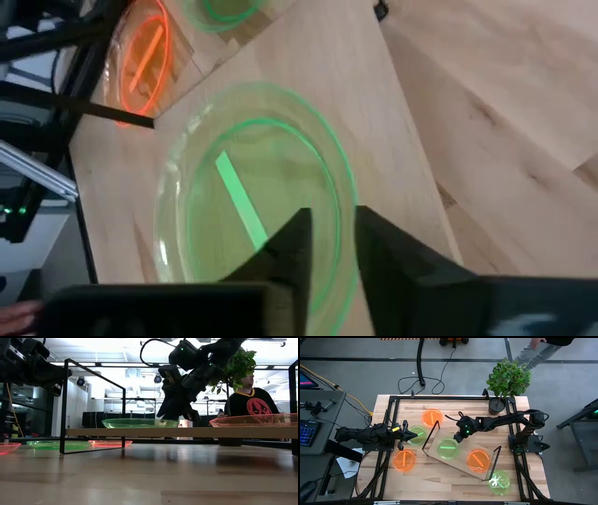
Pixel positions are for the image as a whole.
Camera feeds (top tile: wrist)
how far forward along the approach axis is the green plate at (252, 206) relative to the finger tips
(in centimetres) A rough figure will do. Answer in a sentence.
Counting only the direction the gripper points, the green plate at (252, 206) is ahead of the jaw tips by 7 centimeters.
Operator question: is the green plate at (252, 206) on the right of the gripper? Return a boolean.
false
